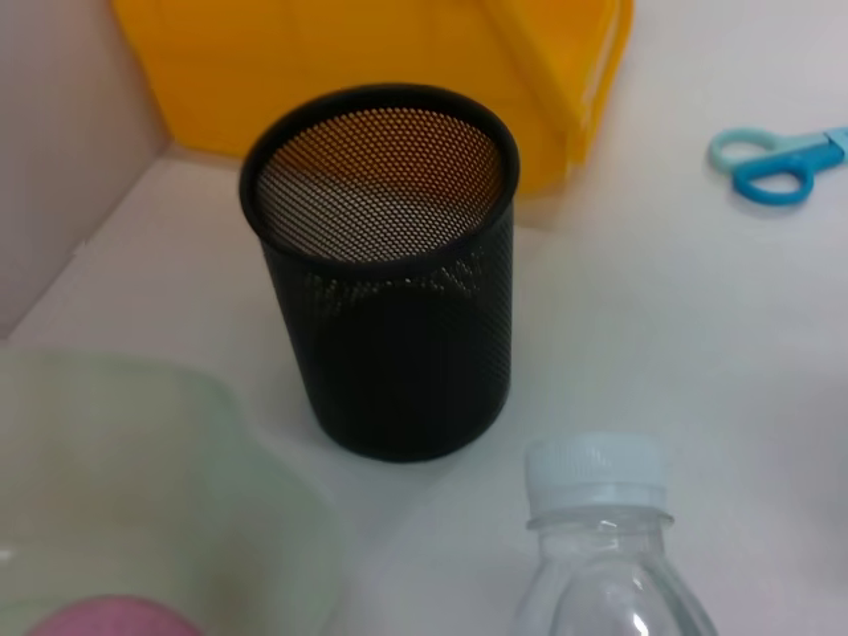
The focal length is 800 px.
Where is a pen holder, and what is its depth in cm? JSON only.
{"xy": [386, 265], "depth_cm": 21.2}
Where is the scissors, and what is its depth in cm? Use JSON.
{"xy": [775, 162], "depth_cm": 36.6}
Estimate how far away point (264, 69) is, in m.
0.35
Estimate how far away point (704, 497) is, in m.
0.27
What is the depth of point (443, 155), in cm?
26.8
